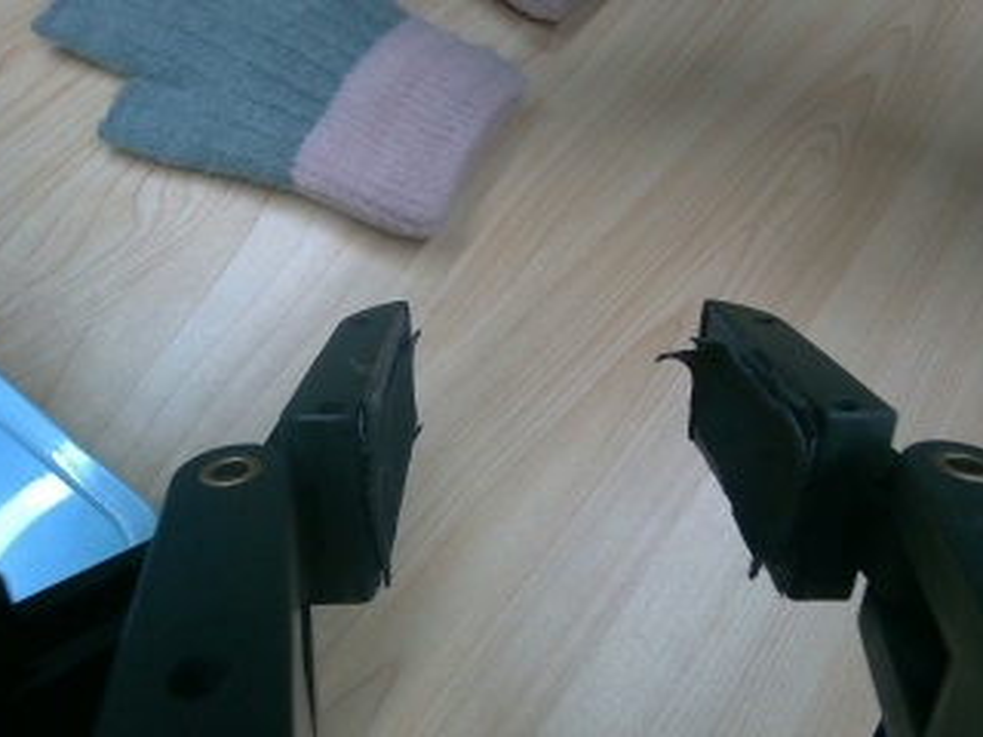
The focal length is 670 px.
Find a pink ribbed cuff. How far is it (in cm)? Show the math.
Location: (431, 90)
Edges: (342, 90), (471, 168)
Size in the image = √((471 − 342)² + (168 − 90)²) = 151 px
Physical size ≈ 5.1 cm
Distance = focal length × physical size / size in the image = 670 × 5.1 / 151 = 22.6 cm
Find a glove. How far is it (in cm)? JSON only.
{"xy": [317, 99], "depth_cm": 22.4}
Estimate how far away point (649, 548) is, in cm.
20.6
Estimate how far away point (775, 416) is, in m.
0.083
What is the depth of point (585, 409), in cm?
21.7
